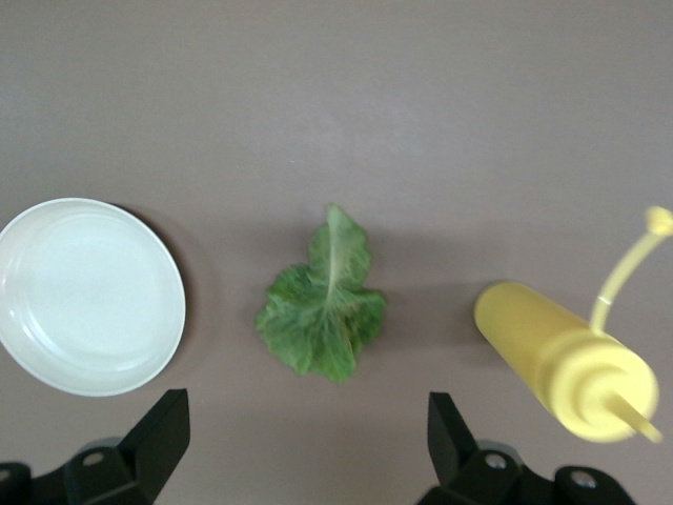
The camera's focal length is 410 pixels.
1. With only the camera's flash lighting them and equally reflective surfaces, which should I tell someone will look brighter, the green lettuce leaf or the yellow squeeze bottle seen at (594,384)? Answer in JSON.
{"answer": "the yellow squeeze bottle"}
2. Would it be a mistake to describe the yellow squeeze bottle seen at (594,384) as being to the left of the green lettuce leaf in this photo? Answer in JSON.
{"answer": "yes"}
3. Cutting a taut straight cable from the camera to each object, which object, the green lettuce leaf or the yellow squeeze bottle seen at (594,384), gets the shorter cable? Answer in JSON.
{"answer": "the yellow squeeze bottle"}
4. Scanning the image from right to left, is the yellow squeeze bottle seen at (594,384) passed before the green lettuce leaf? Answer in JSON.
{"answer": "yes"}
